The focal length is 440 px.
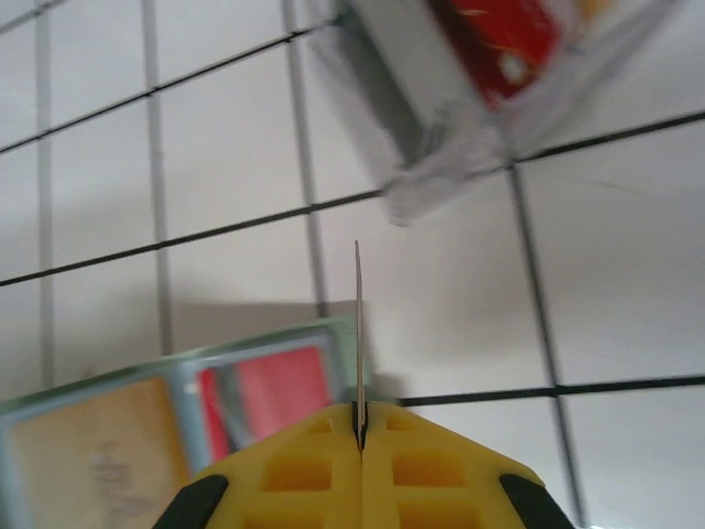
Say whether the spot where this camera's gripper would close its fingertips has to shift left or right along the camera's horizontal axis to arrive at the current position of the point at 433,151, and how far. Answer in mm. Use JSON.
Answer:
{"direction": "right", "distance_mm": 28}

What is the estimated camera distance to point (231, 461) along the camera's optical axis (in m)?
0.07

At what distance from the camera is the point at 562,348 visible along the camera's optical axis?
0.18 m

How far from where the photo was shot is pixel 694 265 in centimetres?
16.5

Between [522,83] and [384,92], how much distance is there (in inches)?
1.93

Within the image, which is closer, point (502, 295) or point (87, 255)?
point (502, 295)

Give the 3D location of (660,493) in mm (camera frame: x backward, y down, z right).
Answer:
(-161, 84, 115)

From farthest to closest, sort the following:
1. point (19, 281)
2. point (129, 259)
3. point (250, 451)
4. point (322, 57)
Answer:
point (19, 281), point (129, 259), point (322, 57), point (250, 451)

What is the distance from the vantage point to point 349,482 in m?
0.06

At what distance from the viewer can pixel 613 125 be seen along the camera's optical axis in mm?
179

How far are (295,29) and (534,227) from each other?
0.17 metres

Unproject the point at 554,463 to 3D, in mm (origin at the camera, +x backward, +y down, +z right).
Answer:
(-174, 78, 82)

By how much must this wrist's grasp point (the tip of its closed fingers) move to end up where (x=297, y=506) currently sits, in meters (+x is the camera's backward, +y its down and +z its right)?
(0.035, -0.003, -0.009)

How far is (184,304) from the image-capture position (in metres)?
0.25

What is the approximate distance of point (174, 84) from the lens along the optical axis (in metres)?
0.27

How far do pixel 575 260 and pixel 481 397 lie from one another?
70 millimetres

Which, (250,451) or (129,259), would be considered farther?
(129,259)

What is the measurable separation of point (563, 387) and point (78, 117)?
0.33 m

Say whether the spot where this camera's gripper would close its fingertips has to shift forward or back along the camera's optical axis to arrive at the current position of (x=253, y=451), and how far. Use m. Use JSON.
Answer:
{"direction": "back", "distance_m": 0.022}

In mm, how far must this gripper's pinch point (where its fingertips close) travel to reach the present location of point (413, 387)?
109

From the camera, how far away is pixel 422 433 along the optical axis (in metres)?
0.08

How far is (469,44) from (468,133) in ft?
0.10

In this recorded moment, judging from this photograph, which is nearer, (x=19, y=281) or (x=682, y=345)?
(x=682, y=345)

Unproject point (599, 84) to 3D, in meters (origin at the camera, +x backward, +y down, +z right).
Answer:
(-0.183, -0.078, 0.105)

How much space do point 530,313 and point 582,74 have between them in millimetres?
104

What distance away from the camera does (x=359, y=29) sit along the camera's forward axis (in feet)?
0.54

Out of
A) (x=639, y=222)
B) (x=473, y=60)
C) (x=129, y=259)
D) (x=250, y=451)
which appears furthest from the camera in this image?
(x=129, y=259)
